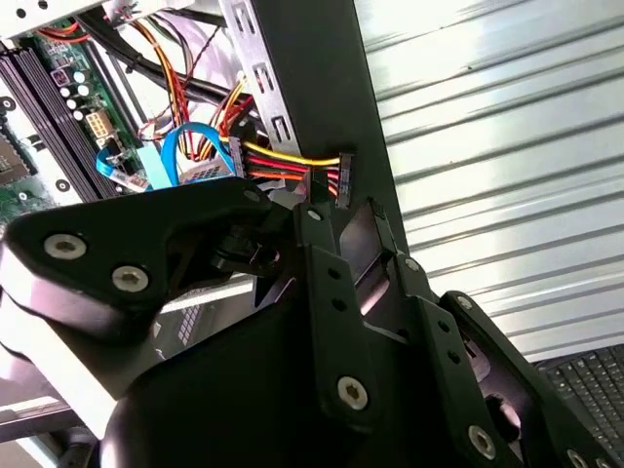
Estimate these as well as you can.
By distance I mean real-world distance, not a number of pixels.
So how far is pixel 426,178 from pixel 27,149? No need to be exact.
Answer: 35 cm
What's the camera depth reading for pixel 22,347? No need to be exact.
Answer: Somewhere near 7 cm.
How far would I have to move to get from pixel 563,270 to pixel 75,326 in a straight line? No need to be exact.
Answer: I'd say 47 cm.
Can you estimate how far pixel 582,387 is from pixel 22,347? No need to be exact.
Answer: That's roughly 76 cm.
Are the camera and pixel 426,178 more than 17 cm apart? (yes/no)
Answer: yes
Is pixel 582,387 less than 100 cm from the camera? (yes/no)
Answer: yes
